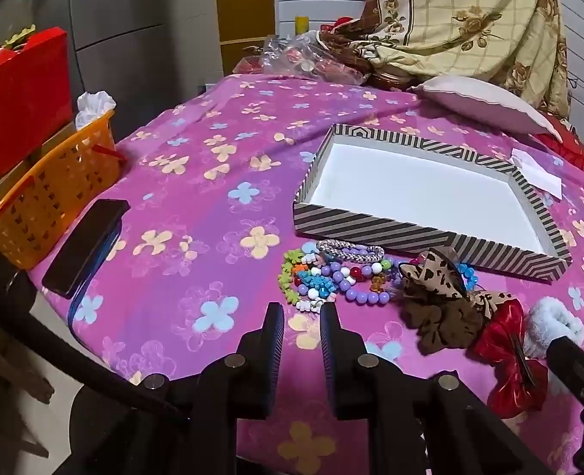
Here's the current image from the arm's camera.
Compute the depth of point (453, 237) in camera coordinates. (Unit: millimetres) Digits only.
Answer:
209
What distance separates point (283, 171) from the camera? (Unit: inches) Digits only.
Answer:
14.1
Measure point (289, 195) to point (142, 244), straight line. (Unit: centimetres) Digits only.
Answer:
18.9
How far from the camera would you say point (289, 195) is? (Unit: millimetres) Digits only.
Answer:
322
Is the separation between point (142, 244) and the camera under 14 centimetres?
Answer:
No
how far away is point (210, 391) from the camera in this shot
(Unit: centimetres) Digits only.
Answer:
6.2
